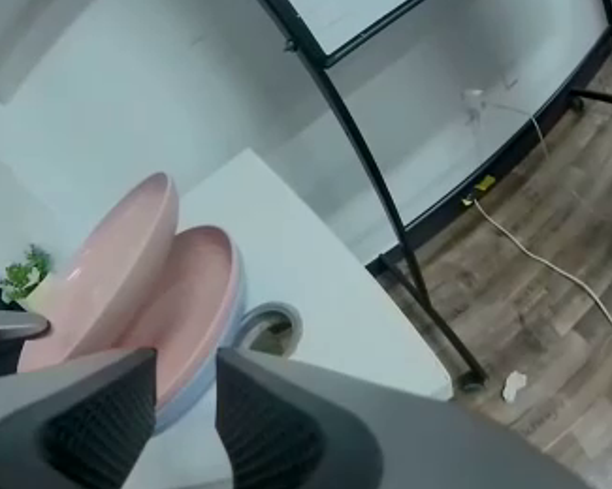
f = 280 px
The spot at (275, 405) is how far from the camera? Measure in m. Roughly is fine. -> ~0.08 m.
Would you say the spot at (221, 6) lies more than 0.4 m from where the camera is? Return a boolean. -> True
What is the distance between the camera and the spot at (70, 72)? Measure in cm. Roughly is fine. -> ~52 cm.
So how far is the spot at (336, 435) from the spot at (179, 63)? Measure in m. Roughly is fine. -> ~0.84 m.
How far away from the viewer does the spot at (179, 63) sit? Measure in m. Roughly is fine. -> ~0.62 m.
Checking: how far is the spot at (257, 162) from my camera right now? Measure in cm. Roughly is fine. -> ~52 cm.
